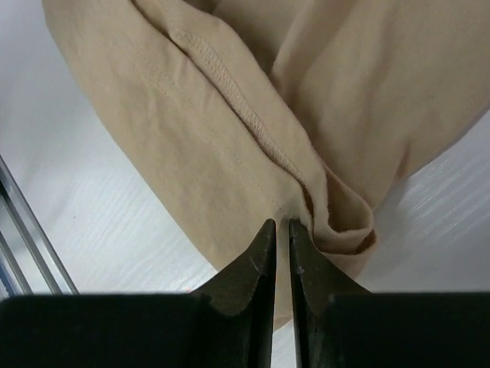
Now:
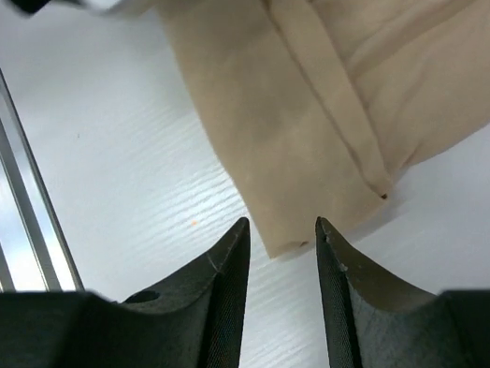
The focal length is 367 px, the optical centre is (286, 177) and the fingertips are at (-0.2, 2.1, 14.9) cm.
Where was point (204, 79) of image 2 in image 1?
[136, 145]
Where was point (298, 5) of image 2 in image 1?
[200, 22]
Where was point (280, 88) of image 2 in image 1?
[211, 131]
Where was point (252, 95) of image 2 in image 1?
[187, 148]
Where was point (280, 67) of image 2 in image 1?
[204, 105]
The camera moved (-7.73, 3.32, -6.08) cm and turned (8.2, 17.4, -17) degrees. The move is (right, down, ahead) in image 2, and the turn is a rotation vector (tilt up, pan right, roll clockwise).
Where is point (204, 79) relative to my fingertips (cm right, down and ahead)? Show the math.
Same point in image 1: (136, 145)
Lens distortion: small
Without the rotation = (136, 145) rotated by (-8.2, -17.4, 17) degrees = (-1, 128)
Shift in x = -1 − 204 = -205 px
Pixels from centre = -1 − 286 = -287 px
Depth = (focal length × move right − pixels from centre × move ahead) ÷ shift = (367 × (-7.73) − (-287) × (-6.08)) ÷ (-205) = (-2836.91 − 1744.96) ÷ (-205) = -4581.87 ÷ (-205) = 22.4 cm
Right of the camera = (x − centre x) × depth ÷ focal length = (204 − 286) × 22.4 ÷ 367 = -5.0 cm
Down from the camera = (y − centre y) × depth ÷ focal length = (79 − 177) × 22.4 ÷ 367 = -6.0 cm
From the fingertips = (right, down, depth) − fingertips = (-5.0, -6.0, 22.4) − (-0.2, 2.1, 14.9) = (-4.8, -8.1, 7.5) cm
Between the fingers? no
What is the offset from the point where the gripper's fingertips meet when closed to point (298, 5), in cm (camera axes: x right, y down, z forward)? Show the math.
Same point in image 1: (200, 22)
Lens distortion: small
Without the rotation = (200, 22) rotated by (-8.2, -17.4, 17) degrees = (127, 32)
Shift in x = 127 − 298 = -171 px
Pixels from centre = 127 − 286 = -159 px
Depth = (focal length × move right − pixels from centre × move ahead) ÷ shift = (367 × (-7.73) − (-159) × (-6.08)) ÷ (-171) = (-2836.91 − 966.72) ÷ (-171) = -3803.63 ÷ (-171) = 22.2 cm
Right of the camera ≈ 0.8 cm
Down from the camera ≈ -10.6 cm
From the fingertips = (right, down, depth) − fingertips = (0.8, -10.6, 22.2) − (-0.2, 2.1, 14.9) = (1.0, -12.7, 7.3) cm
Between the fingers? no
